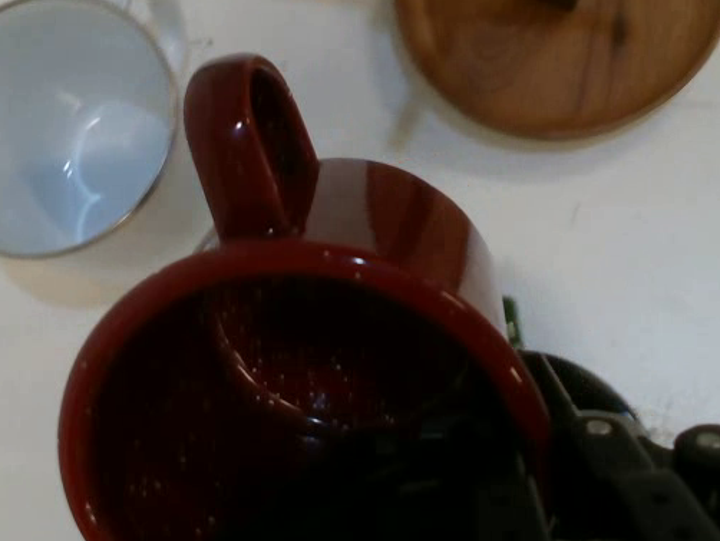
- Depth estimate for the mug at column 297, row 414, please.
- The mug at column 297, row 414 sits 0.217m from the camera.
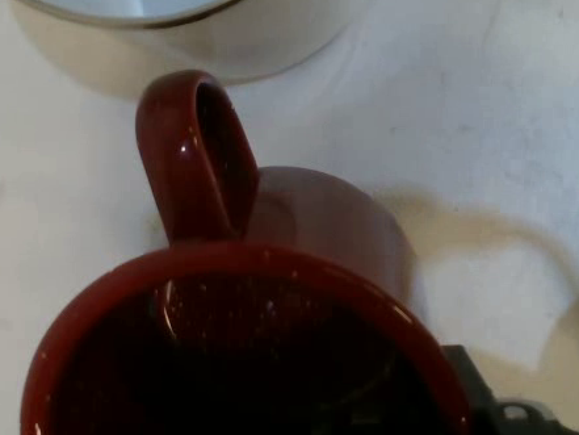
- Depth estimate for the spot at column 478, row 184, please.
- The spot at column 478, row 184 sits 0.256m from the camera.
